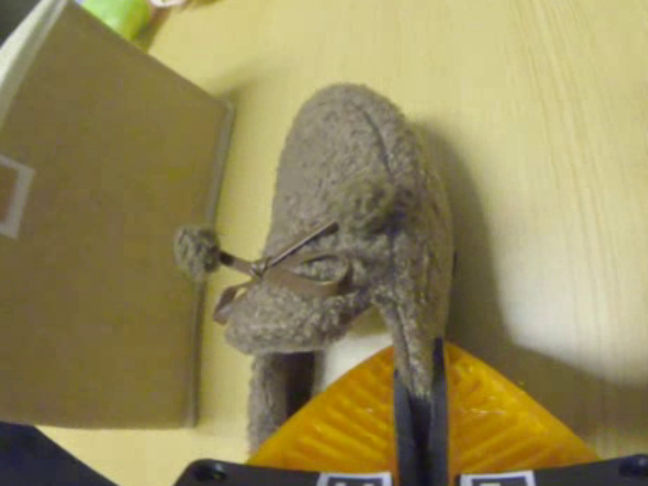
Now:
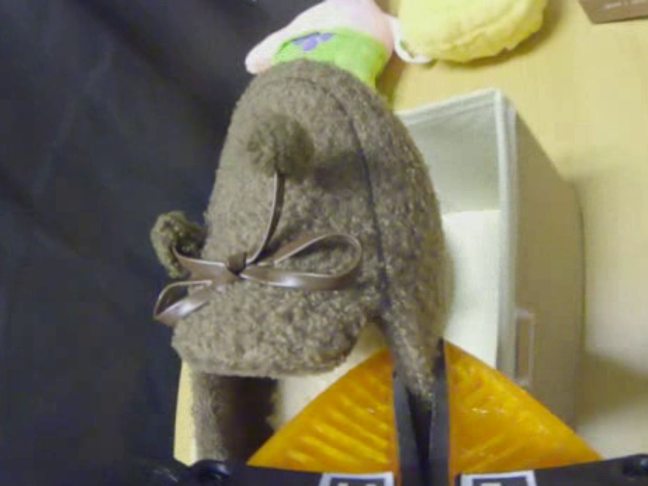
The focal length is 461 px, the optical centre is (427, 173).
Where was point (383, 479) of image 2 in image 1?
on the gripper
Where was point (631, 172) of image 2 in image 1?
[283, 76]
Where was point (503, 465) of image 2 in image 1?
on the gripper
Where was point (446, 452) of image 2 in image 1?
on the gripper
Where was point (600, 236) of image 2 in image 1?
[240, 145]
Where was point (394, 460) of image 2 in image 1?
on the gripper
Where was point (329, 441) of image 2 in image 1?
on the gripper
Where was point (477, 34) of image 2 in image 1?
out of view
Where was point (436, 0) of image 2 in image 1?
out of view
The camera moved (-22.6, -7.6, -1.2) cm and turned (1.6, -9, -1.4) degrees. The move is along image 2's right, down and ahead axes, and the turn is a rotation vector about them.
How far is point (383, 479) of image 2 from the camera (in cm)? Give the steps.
Match in image 1: it moves with the camera, so can't triangulate
Depth ≈ 6.7 cm
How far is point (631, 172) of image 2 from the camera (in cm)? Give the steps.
Match in image 1: (283, 76)
Lens distortion: too large to triangulate
Depth ≈ 36.2 cm
